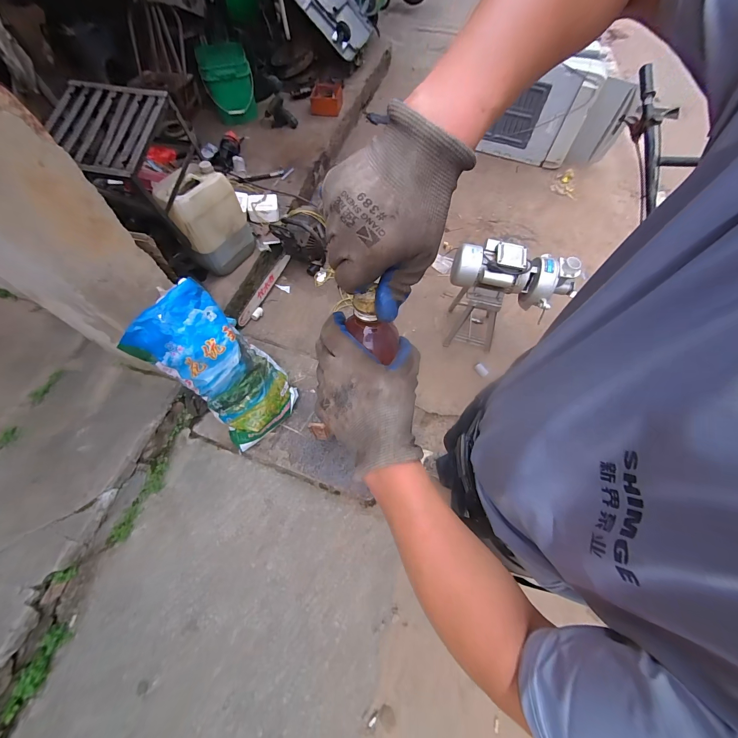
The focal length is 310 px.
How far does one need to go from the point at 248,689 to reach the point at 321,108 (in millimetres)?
2987

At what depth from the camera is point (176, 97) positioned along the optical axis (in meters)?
2.016

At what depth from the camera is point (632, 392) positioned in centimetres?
22.6

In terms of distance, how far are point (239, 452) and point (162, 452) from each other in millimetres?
294

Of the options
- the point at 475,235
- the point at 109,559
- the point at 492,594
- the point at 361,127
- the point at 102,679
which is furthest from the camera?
the point at 361,127

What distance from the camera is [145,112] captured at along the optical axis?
3.520 ft

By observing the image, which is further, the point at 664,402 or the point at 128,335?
the point at 128,335

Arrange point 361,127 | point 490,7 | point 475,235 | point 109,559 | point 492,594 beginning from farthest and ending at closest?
point 361,127
point 475,235
point 109,559
point 492,594
point 490,7

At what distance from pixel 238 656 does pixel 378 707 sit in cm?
46.4

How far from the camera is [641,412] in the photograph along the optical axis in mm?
216

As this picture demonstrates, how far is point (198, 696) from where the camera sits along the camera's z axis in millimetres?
923

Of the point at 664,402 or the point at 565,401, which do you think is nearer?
the point at 664,402

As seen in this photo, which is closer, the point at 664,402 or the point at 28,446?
the point at 664,402

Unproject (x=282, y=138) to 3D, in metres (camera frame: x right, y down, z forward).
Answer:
(-0.570, -1.520, 2.070)

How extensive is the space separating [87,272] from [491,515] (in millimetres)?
1126

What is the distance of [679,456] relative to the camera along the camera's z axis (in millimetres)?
189

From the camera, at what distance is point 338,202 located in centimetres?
22.2

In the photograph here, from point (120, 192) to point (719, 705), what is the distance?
6.901 feet

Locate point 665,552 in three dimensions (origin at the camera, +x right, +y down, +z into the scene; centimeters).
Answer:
(17.8, 11.0, 18.9)

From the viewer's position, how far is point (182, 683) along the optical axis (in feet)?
3.058

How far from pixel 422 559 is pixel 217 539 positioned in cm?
111.6

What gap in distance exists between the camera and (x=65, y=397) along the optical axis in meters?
1.227

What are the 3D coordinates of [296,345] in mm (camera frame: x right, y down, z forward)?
(-348, -112, 1499)
